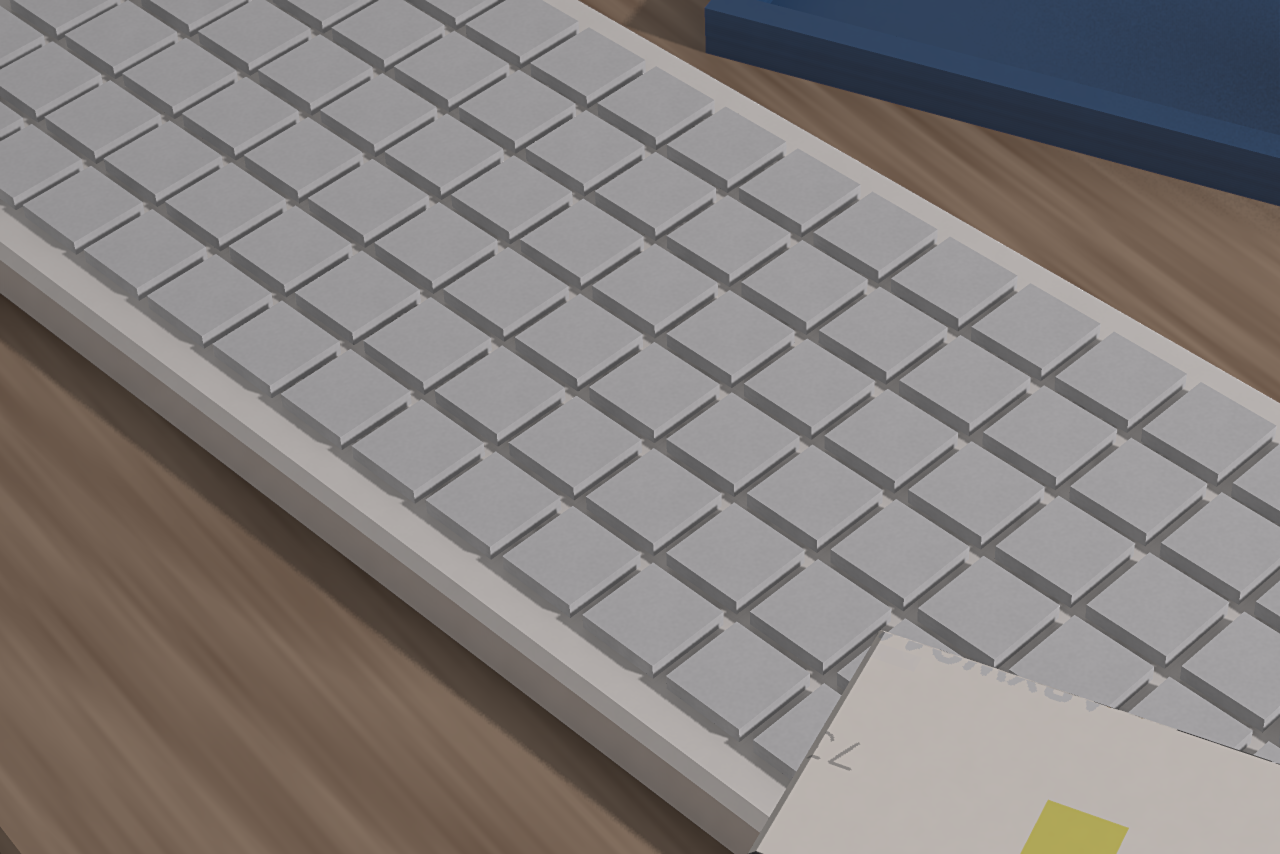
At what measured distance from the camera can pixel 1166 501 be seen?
494 mm

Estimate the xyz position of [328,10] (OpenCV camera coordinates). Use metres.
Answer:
(-0.063, -0.084, 0.603)

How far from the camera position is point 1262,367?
541 millimetres

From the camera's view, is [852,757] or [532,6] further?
[532,6]

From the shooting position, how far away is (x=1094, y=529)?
49.0 cm

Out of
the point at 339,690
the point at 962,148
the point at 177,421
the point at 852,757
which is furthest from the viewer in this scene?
the point at 962,148

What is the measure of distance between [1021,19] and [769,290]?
0.373ft

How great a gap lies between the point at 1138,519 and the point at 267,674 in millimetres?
146

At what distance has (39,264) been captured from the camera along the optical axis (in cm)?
55.3

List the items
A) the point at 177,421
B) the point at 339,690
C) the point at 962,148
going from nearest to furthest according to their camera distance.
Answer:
the point at 339,690, the point at 177,421, the point at 962,148

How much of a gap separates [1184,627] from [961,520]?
42 millimetres

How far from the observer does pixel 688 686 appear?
18.43 inches

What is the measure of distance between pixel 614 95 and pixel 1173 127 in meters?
0.108

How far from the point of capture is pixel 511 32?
59.5cm

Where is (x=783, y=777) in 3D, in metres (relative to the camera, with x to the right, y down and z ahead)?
(0.022, 0.054, 0.458)

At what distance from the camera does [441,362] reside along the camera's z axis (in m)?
0.525

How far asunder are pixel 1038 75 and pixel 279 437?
0.173 metres

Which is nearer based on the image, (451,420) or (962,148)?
(451,420)

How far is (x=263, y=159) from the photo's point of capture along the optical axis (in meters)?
0.568

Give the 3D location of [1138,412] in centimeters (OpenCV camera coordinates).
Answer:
(8.5, -0.2, 50.9)

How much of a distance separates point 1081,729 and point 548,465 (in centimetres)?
24.9

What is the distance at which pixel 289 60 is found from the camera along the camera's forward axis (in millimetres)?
591
